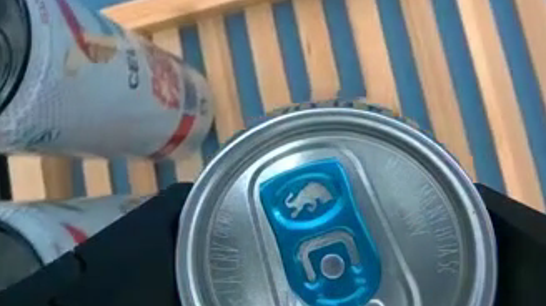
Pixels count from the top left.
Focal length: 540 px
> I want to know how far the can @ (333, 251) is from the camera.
The estimated depth of the can @ (333, 251) from the camera is 3.5 inches.
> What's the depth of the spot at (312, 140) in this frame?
The photo places the spot at (312, 140) at a depth of 3.4 inches.
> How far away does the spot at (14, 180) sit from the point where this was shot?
The spot at (14, 180) appears at a camera distance of 11.4 inches.
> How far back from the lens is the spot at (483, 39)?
The distance between the lens and the spot at (483, 39) is 10.3 inches.
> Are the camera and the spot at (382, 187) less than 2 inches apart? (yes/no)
No
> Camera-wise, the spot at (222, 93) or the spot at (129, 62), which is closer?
Between the spot at (222, 93) and the spot at (129, 62), the one that comes first in depth is the spot at (129, 62).
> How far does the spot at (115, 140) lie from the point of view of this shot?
The z-distance from the camera to the spot at (115, 140) is 8.0 inches.
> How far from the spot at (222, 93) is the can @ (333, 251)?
The can @ (333, 251) and the spot at (222, 93) are 8.4 inches apart.
